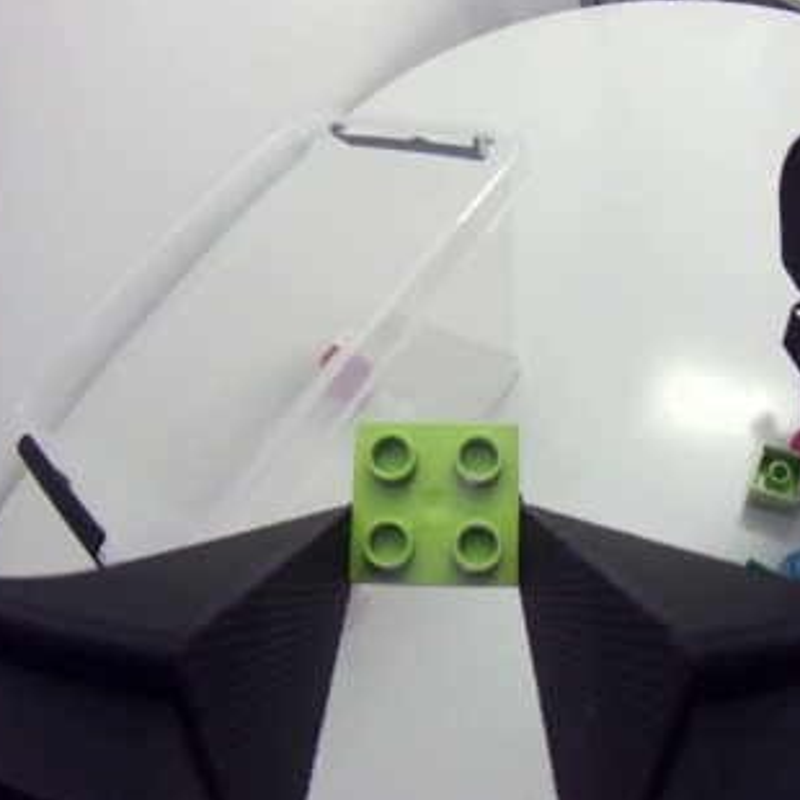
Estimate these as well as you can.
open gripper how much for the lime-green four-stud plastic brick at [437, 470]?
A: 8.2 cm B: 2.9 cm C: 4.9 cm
B
